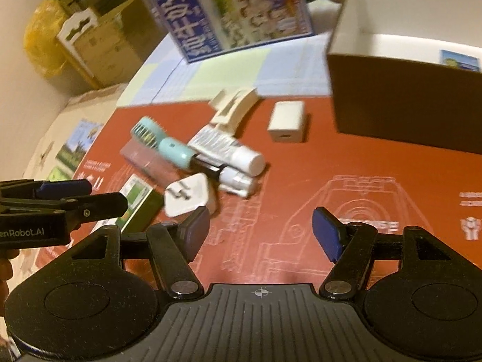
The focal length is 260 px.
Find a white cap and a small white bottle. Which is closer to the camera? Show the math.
White cap: at (247, 160), depth ≈ 30.5 cm
Small white bottle: at (210, 141), depth ≈ 37.3 cm
Comparison: 30.5 < 37.3
Closer: white cap
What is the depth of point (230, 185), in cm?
30.6
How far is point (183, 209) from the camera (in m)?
0.289
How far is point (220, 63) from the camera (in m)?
0.502
